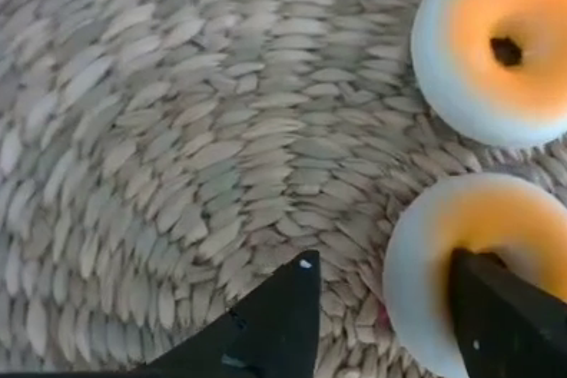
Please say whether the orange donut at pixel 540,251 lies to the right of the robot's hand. yes
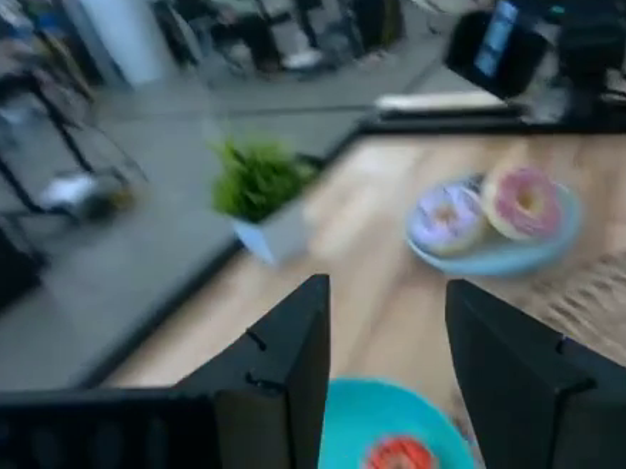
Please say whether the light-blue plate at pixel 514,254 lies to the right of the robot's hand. yes
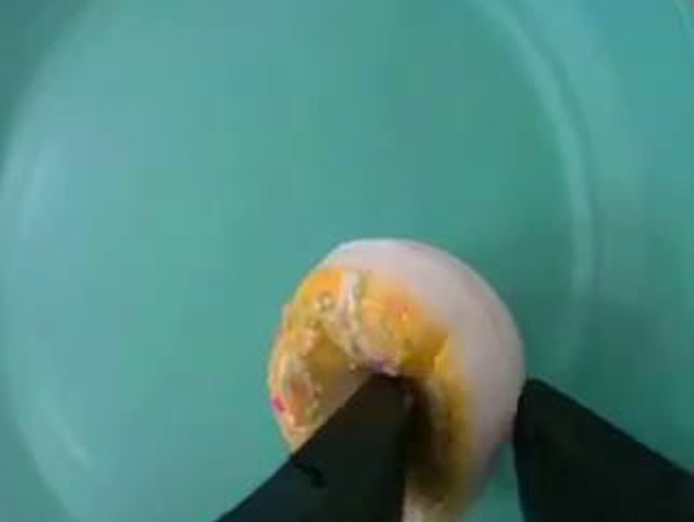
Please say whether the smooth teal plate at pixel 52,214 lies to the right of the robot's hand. no
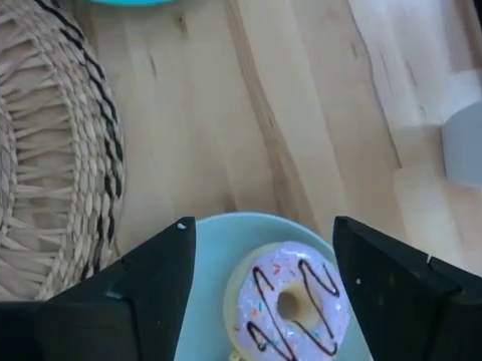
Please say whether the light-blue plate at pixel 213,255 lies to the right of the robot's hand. no
